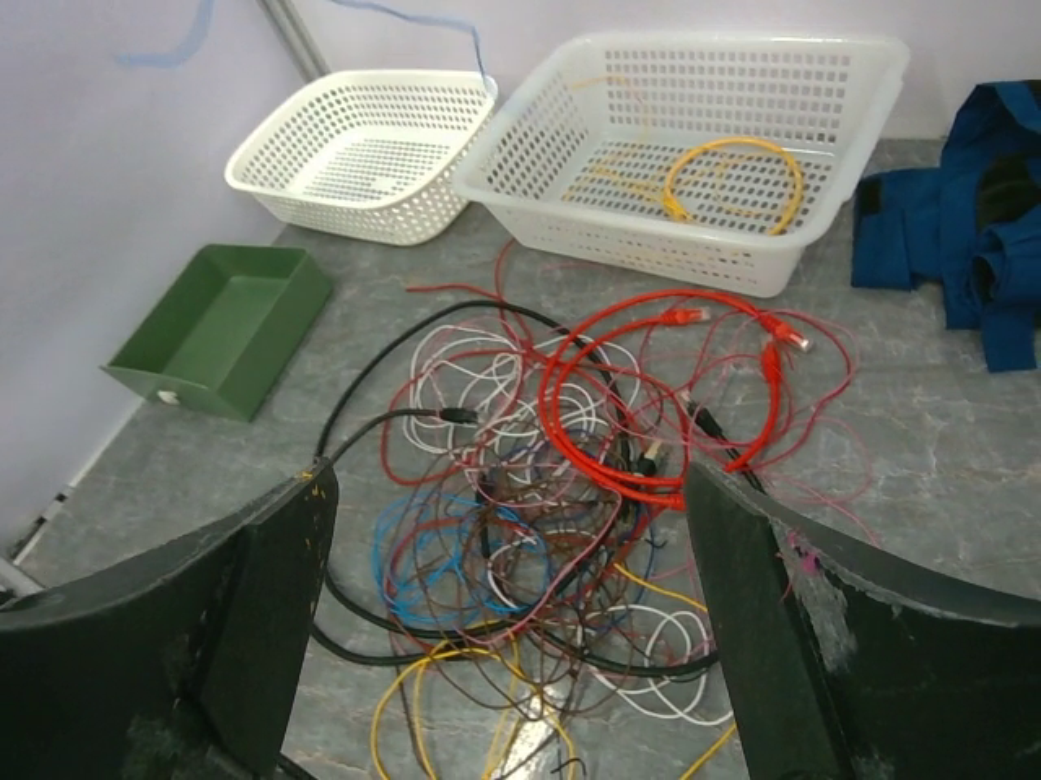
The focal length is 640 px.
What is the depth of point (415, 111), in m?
0.85
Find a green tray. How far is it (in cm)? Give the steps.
Position in the image: (225, 329)
Opposite edges: (171, 402), (274, 248)
Size in the image = sqrt((274 - 171)^2 + (402 - 248)^2) = 185 px
Physical size ≈ 21.1 cm
Depth = focal length * physical size / size in the image = 640 * 21.1 / 185 = 73.0 cm
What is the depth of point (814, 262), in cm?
55.5
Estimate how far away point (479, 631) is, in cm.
44.3
